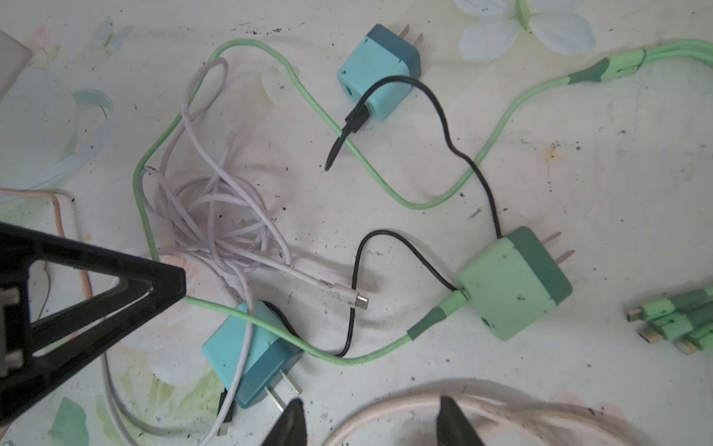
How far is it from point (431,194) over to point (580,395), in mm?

134

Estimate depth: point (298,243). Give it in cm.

22.6

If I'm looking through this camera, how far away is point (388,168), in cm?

22.3

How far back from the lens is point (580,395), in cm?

16.4

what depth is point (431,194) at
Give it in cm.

21.1

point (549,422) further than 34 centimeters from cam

No

